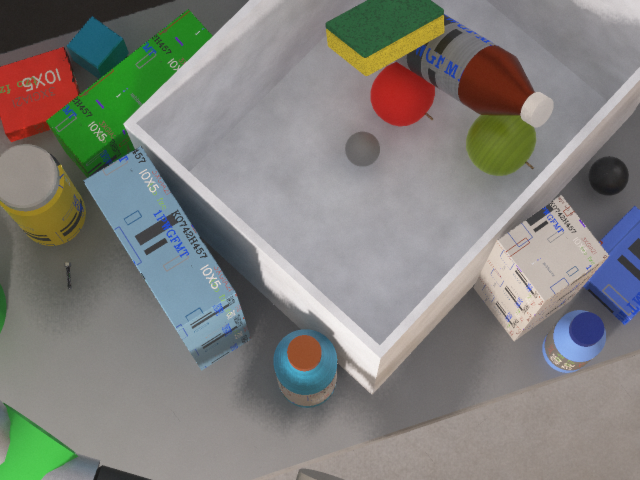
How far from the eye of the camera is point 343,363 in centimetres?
126.6

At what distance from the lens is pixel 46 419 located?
4.214 feet

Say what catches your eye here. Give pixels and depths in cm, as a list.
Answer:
- block [97,48]: 133.7 cm
- bottle [478,74]: 120.5 cm

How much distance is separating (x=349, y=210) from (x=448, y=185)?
0.105 meters

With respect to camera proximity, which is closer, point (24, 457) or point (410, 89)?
point (24, 457)

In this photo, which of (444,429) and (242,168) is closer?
(242,168)

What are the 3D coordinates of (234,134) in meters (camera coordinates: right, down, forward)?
(-0.088, -0.109, 1.354)

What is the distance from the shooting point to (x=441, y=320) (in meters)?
1.306

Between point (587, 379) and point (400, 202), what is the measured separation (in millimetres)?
919

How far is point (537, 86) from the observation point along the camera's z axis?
1.365 meters

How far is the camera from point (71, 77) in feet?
4.415

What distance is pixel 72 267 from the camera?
1.323m

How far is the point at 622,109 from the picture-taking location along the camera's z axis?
1.217m

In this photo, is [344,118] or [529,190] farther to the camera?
[344,118]

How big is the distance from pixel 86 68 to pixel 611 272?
0.577m

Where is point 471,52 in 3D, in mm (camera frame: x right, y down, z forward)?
(141, -175, 1217)

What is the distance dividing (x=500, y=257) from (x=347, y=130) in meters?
0.272

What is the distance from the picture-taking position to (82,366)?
1.297 meters
